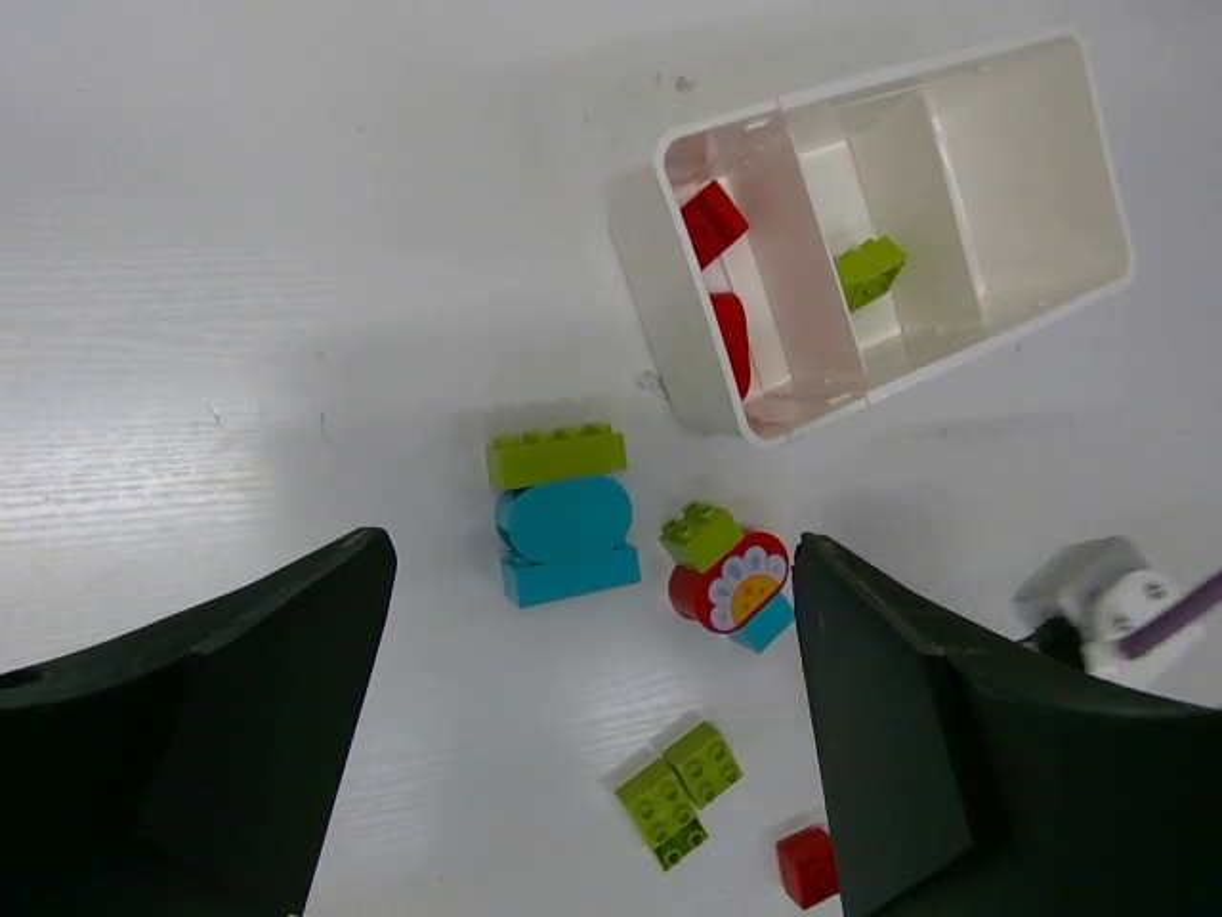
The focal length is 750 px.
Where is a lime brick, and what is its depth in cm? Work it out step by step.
Pixel: (659, 807)
Edge pixels: (638, 773), (678, 834)
Apparent size = √((678 − 638)² + (834 − 773)²) = 73 px
True size ≈ 3.9 cm
Distance from the camera = focal length × true size / apparent size = 750 × 3.9 / 73 = 40.1 cm
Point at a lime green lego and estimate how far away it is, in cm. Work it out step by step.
Pixel: (527, 459)
Edge pixels: (487, 466), (625, 445)
Apparent size = √((625 − 487)² + (466 − 445)²) = 140 px
True size ≈ 6.8 cm
Distance from the camera = focal length × true size / apparent size = 750 × 6.8 / 140 = 36.4 cm
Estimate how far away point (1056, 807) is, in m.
0.057
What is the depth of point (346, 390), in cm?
35.4
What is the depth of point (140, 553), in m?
0.326
